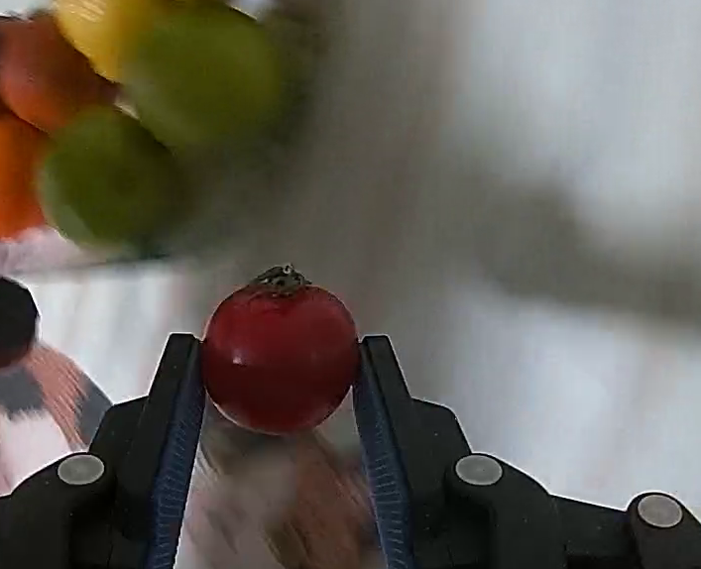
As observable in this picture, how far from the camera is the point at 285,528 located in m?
0.222

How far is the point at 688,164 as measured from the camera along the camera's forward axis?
16.0cm

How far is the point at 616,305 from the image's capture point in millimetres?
170

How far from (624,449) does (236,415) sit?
0.380 feet

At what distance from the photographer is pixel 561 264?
18.0 cm

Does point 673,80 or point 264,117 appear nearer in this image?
point 673,80

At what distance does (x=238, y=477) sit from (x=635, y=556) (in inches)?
7.51

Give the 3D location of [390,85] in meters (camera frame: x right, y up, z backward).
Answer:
(0.015, 0.071, -0.213)

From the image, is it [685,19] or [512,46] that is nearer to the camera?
[685,19]

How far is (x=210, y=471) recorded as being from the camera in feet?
0.792

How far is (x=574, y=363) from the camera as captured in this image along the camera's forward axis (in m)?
0.176

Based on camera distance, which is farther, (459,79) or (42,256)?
(42,256)

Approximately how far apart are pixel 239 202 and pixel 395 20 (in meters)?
0.093

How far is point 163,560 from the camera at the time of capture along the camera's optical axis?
0.238 ft

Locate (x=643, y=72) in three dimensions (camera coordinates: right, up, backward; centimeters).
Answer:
(9.3, 6.2, -16.8)

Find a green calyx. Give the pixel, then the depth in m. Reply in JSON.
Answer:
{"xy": [281, 282], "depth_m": 0.120}

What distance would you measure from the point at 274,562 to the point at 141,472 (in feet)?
0.548

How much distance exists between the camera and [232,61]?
0.184m
